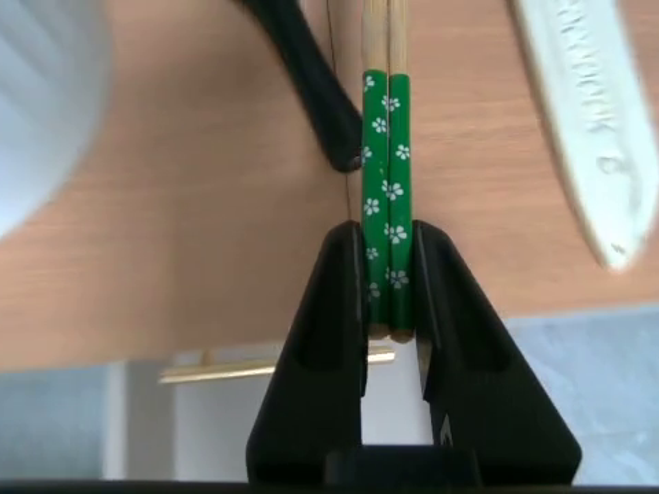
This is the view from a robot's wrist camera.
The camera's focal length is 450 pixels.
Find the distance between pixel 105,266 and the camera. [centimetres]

20.0cm

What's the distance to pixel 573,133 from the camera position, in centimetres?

21.3cm

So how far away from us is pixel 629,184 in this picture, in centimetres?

21.1cm

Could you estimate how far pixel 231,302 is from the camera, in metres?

0.197m

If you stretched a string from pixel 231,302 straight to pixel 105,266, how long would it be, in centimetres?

5.7cm

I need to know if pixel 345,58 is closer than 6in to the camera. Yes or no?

no

